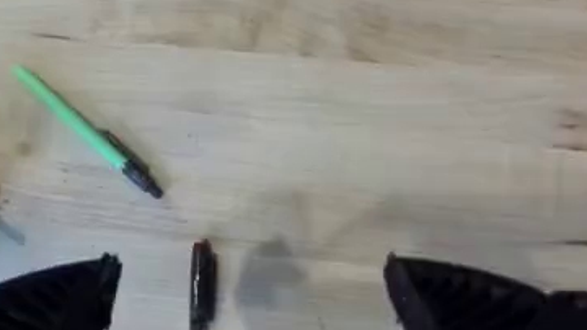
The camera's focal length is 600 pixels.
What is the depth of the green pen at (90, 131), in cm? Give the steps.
True size ≈ 14.9 cm
Edge pixels: (15, 65), (162, 194)
Size in pixels = sqrt((162 - 15)^2 + (194 - 65)^2) = 196 px
Distance = focal length * true size / size in pixels = 600 * 14.9 / 196 = 45.6 cm
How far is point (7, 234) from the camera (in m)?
0.443
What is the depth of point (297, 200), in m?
0.411
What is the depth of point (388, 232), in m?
0.401
